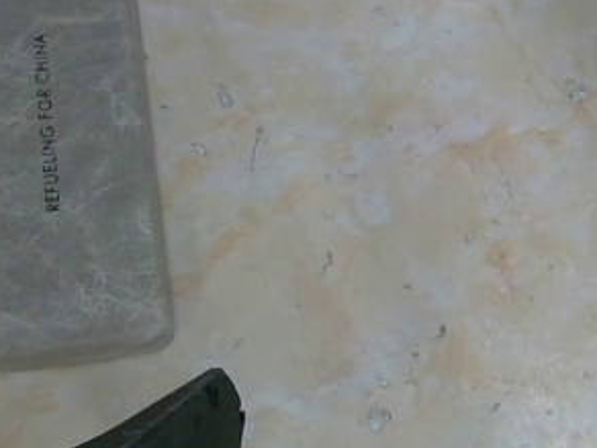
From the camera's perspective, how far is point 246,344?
31.5 cm

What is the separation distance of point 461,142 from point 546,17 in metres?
0.077

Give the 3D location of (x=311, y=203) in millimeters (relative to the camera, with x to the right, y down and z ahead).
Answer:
(6, -8, 333)

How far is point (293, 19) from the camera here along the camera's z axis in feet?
1.169

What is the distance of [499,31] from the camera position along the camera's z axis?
14.12 inches

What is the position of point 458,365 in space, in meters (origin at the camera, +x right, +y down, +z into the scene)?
(0.064, 0.057, 0.315)

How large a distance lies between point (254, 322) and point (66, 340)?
7.0 centimetres

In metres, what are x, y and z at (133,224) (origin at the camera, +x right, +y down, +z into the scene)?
(-0.056, 0.001, 0.294)

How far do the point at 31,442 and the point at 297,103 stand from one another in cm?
16.6

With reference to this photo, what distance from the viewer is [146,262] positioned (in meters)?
0.292

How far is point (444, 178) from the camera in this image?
0.338 m

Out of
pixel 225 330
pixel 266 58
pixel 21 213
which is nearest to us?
pixel 21 213

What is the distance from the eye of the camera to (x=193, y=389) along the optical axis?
13.7 cm

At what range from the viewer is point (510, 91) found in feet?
1.149

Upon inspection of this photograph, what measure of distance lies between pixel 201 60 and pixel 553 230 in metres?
0.164

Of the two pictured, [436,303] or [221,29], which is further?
[221,29]

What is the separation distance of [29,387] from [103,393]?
0.026 meters

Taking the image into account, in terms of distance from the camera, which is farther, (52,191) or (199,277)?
(199,277)

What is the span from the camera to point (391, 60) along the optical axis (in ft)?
1.157

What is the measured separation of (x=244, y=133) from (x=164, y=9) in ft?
0.209

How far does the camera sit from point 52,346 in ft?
0.924

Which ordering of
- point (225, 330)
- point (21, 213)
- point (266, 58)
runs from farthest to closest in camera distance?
1. point (266, 58)
2. point (225, 330)
3. point (21, 213)

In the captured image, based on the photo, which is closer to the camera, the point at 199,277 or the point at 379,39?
the point at 199,277
